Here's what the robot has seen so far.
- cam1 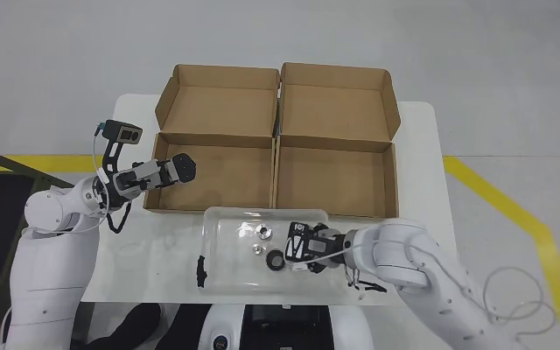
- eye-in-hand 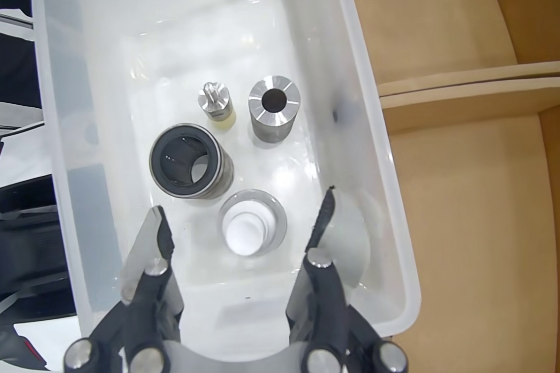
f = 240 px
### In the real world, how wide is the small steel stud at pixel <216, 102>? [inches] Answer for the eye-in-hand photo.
1.0 in.

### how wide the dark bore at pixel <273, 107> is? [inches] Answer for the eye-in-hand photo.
0.7 in.

